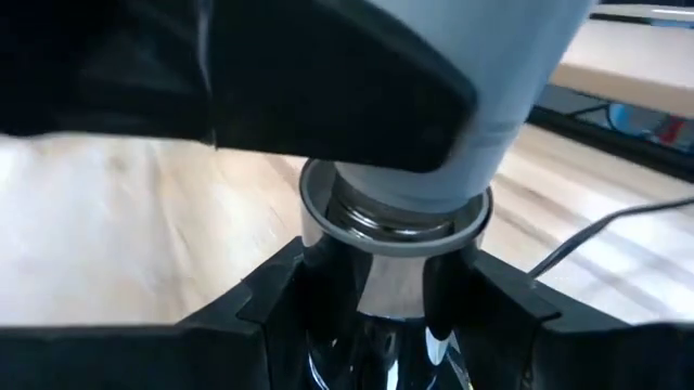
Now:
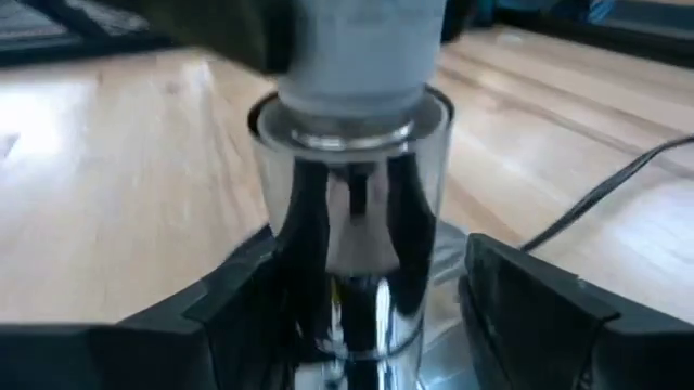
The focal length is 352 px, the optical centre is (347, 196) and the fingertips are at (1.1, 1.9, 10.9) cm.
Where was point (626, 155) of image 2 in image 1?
[525, 235]
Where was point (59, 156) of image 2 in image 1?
out of view
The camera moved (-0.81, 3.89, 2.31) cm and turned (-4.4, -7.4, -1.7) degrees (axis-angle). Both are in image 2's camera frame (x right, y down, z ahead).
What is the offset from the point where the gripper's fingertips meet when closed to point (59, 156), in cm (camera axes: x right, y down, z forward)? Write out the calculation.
In image 1: out of view, so can't triangulate
Estimated depth ≈ 23.3 cm
Right of the camera ≈ -19.4 cm
Down from the camera ≈ -2.7 cm
From the fingertips = (right, down, depth) - fingertips = (-19.4, -2.7, 23.3) - (1.1, 1.9, 10.9) = (-20.5, -4.6, 12.4) cm
Is that point where the fingertips would close? no
